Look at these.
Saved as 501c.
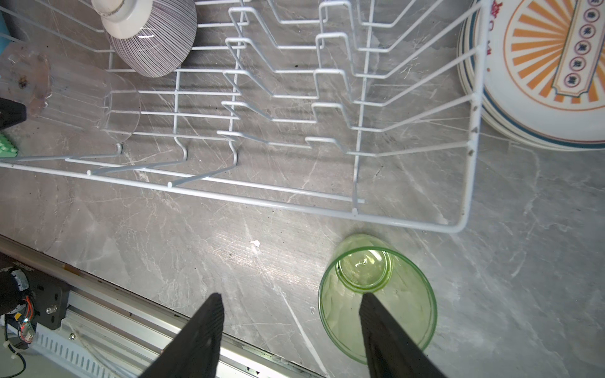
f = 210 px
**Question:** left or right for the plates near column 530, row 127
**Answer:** Right.

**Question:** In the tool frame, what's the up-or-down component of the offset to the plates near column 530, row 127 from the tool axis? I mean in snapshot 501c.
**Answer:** Up 1.8 in.

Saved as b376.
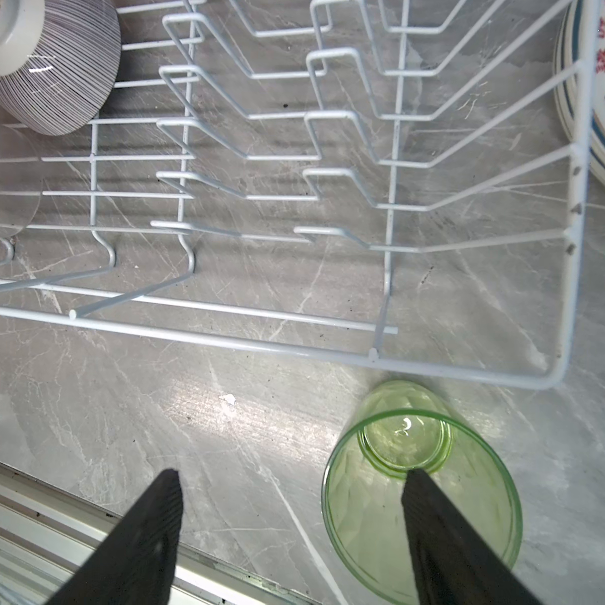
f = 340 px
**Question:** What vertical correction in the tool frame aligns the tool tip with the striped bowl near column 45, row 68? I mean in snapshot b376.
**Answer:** Up 4.3 in.

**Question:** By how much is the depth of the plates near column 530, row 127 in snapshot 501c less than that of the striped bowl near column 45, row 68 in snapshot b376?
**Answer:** 1.7 in.

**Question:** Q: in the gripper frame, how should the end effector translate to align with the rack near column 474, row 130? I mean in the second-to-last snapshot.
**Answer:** Right 4.1 in and up 2.3 in.

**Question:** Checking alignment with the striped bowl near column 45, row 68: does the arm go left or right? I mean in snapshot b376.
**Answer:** Left.

